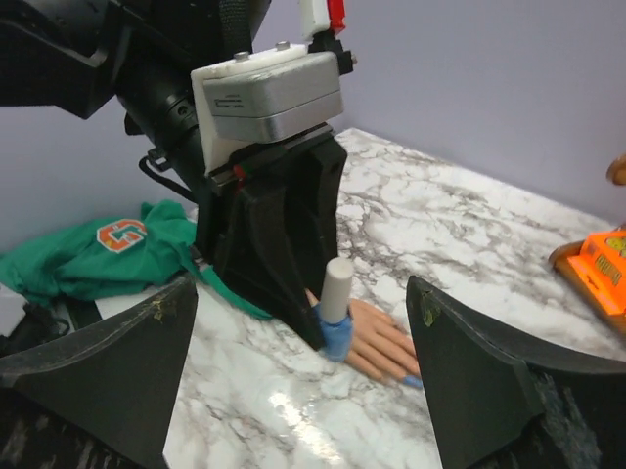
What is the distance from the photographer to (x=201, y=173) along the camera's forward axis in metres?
0.213

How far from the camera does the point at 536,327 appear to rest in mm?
488

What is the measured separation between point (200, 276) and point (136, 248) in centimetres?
13.8

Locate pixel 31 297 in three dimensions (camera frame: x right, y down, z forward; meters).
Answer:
(-0.474, 0.102, 0.633)

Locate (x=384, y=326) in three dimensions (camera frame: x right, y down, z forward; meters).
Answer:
(0.089, 0.116, 0.491)

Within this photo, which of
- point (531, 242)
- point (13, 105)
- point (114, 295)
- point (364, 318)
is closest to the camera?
point (13, 105)

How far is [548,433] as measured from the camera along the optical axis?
0.211 feet

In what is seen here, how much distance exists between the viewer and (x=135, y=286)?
2.132ft

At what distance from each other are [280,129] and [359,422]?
15.37 inches

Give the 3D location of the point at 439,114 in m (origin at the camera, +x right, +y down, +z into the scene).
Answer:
(0.253, -0.248, 0.779)

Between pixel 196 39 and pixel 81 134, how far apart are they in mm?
575

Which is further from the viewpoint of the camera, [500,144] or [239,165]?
[500,144]

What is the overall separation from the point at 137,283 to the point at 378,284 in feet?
1.327

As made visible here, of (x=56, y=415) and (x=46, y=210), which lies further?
(x=46, y=210)

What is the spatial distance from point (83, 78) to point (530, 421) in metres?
0.241

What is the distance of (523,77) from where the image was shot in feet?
2.005

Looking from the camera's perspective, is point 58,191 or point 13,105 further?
point 58,191

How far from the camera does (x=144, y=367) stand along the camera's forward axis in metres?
0.102

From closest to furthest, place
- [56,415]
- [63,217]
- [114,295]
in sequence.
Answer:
[56,415] → [114,295] → [63,217]

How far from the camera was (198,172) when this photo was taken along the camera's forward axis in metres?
0.215

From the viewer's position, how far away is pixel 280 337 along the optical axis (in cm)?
53.5

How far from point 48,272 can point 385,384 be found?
572mm

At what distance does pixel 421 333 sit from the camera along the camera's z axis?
131 millimetres
